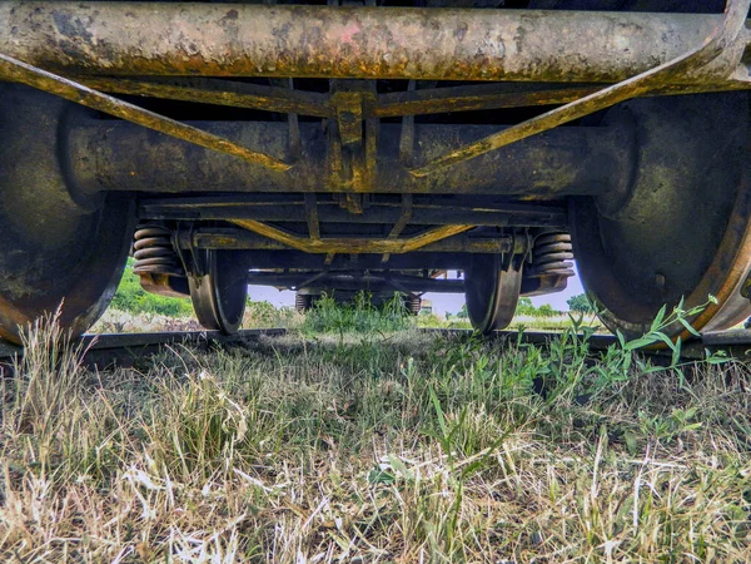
Question: what is distance of the train wheel located at (x=219, y=291) to the camera
[m] Leave out the unit.
Answer: 2.87

Question: Is it more than 2.7 meters from the camera to the spot at (x=715, y=62)? (yes/no)
Answer: no

Question: Okay, the spot at (x=695, y=120) versus the steel underframe beam located at (x=274, y=245): which one's closer to the camera?
Answer: spot at (x=695, y=120)

Question: Need depth of the suspension spring located at (x=155, y=251) from the camera. [m] Leave out the unit.
Answer: 2.63

Question: How far back from the lens is the spot at (x=670, y=156) in m? Leave out the unit.
Answer: 1.69

Question: Distance from camera to the spot at (x=557, y=33): does it exceed 0.62 meters? (yes/no)
Answer: yes

Question: What is the true 3D distance from the train wheel located at (x=219, y=291) to the steel underframe beam located at (x=274, y=245) in m? Leave out the unit.
Answer: 0.61

